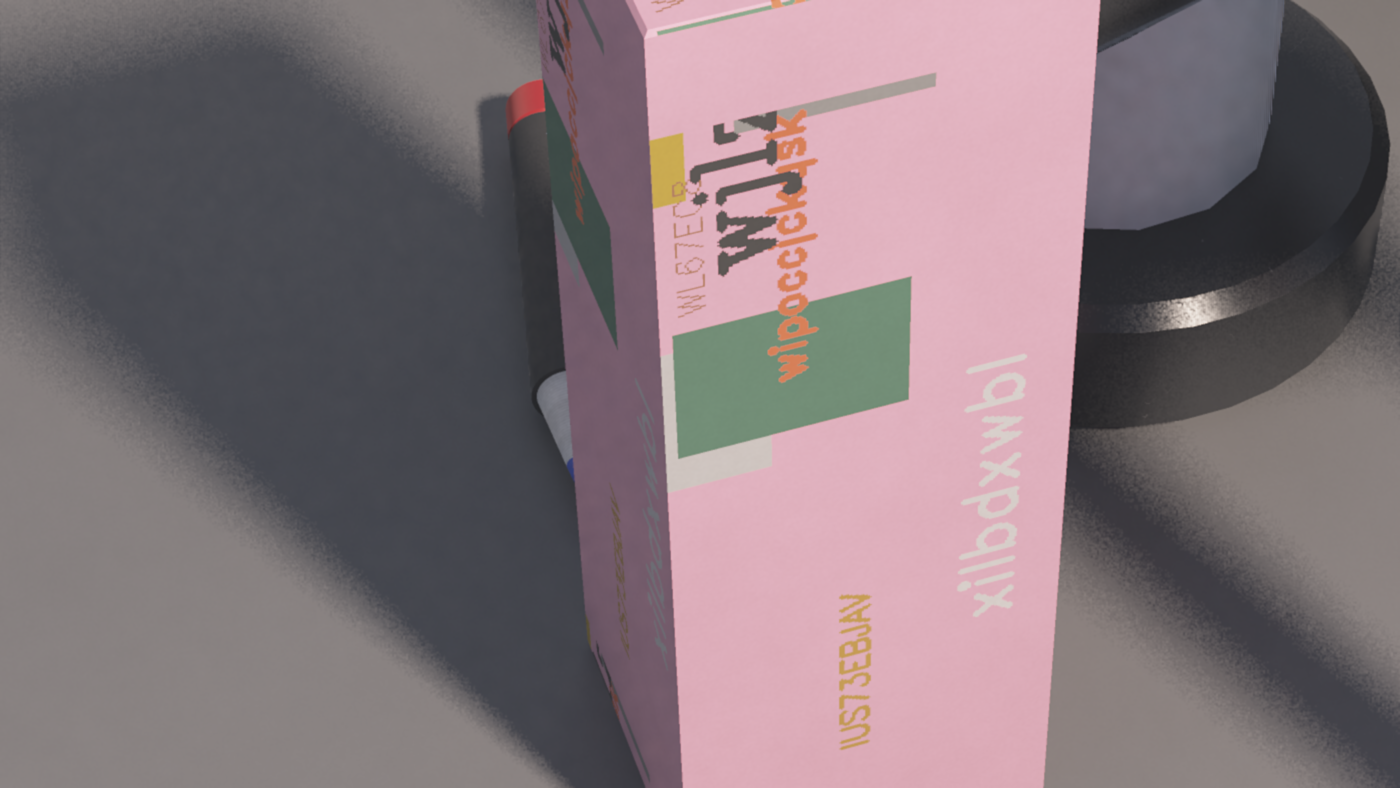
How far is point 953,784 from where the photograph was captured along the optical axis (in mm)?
627

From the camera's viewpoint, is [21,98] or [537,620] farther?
[21,98]

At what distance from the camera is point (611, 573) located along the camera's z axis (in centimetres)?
62.1

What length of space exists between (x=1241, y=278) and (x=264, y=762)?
21.3cm

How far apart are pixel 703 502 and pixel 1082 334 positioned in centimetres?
15.2

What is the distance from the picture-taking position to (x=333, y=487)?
699 millimetres

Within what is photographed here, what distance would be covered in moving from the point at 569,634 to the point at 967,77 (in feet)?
0.661

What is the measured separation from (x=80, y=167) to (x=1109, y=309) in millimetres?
238

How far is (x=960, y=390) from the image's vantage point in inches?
21.73

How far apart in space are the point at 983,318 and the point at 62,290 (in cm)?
27.0

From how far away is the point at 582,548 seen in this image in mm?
646

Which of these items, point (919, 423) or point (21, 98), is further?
point (21, 98)

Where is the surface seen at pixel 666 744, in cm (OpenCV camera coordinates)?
(-0.6, 6.2, 60.8)

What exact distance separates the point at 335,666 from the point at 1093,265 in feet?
0.556

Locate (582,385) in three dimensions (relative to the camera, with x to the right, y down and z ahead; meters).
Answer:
(-0.020, -0.001, 0.601)

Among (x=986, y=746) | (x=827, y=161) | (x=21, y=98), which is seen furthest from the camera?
(x=21, y=98)

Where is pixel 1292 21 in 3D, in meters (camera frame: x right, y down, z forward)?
(0.127, -0.080, 0.737)

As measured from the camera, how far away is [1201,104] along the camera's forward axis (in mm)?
675

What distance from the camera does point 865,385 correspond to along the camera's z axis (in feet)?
1.784

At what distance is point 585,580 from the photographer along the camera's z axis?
652 mm

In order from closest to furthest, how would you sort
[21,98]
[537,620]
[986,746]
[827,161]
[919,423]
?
[827,161]
[919,423]
[986,746]
[537,620]
[21,98]

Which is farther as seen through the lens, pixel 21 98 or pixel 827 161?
pixel 21 98

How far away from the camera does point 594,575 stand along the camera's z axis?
64.0 centimetres
